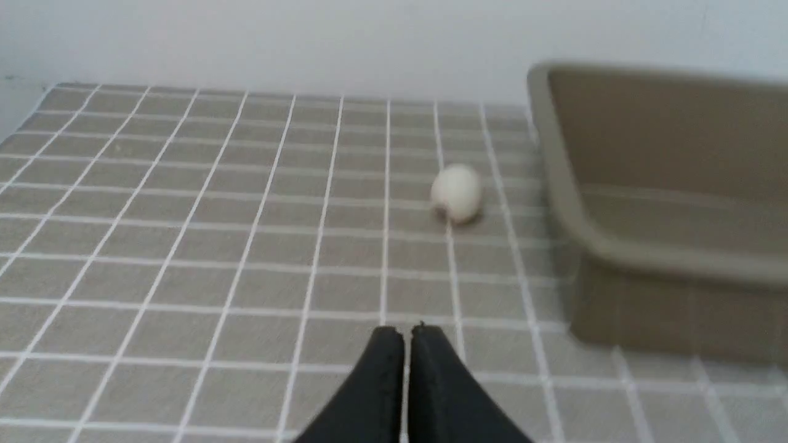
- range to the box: 30.8 centimeters
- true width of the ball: 4.0 centimeters
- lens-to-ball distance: 41.3 centimeters
